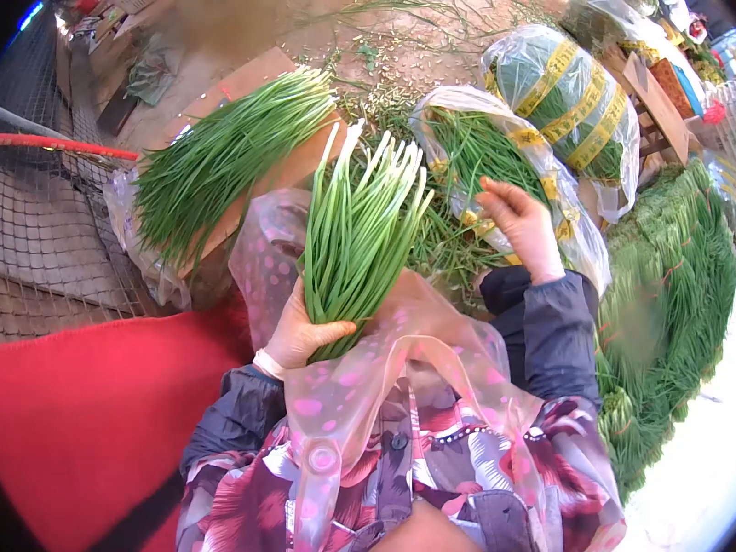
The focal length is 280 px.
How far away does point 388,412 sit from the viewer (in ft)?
0.675

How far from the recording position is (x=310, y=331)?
31.0 cm

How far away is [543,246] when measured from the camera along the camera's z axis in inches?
10.52

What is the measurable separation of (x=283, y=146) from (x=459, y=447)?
51.2 cm

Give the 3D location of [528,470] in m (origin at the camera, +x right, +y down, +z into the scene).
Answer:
(0.111, 0.137, 0.139)

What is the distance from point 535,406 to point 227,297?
776mm

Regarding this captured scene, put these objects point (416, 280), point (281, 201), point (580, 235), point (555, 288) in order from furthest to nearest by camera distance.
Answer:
1. point (580, 235)
2. point (416, 280)
3. point (281, 201)
4. point (555, 288)

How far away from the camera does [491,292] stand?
1.845 ft

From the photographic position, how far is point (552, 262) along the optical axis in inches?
10.53

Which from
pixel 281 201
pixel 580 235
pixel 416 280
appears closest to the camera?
pixel 281 201

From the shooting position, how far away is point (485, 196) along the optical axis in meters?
0.316

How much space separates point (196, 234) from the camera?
481 mm

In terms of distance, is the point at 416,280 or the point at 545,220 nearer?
the point at 545,220

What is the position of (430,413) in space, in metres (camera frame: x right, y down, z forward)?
(0.050, 0.112, 0.207)

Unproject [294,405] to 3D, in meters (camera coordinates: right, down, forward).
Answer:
(-0.058, 0.102, 0.201)

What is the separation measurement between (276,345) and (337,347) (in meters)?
0.077

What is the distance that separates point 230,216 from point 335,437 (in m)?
0.449

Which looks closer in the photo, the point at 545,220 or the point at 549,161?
the point at 545,220

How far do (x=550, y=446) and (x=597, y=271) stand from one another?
0.478 m

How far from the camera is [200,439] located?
0.255 meters

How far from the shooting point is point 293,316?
311 mm

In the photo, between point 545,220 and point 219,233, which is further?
point 219,233

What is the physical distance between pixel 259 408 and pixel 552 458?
0.300m
